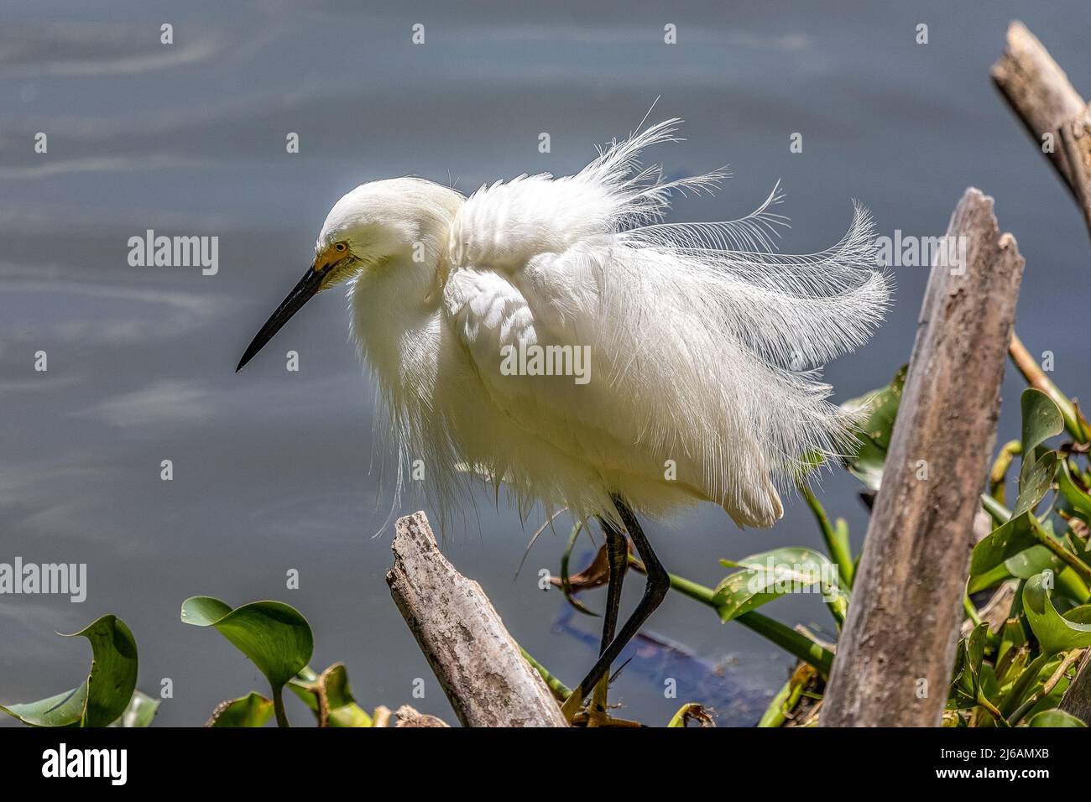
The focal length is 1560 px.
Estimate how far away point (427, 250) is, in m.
1.108
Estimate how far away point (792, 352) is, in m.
1.129
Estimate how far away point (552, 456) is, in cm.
114.3
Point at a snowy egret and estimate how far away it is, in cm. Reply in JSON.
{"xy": [595, 343], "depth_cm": 107.6}
